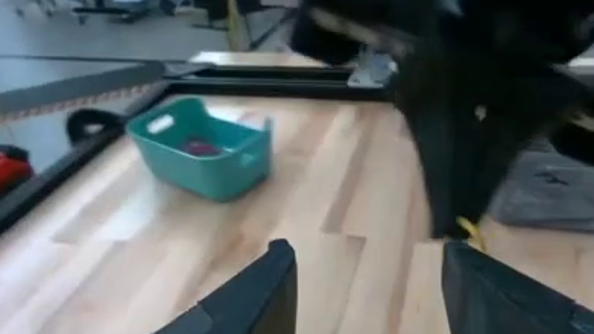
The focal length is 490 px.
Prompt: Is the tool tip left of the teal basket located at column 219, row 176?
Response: Nope.

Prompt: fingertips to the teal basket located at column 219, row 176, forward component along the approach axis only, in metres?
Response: Estimated 0.361 metres.

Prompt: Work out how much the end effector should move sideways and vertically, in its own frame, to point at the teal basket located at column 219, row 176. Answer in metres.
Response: Move the gripper 0.117 metres left and 0.111 metres down.

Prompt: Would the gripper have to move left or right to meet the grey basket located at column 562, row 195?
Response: The answer is right.

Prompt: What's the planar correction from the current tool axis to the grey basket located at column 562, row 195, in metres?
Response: The alignment correction needed for the grey basket located at column 562, row 195 in the gripper's frame is 0.186 metres right and 0.099 metres down.

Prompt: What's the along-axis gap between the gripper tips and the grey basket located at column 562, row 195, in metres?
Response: 0.284 metres along the approach axis.

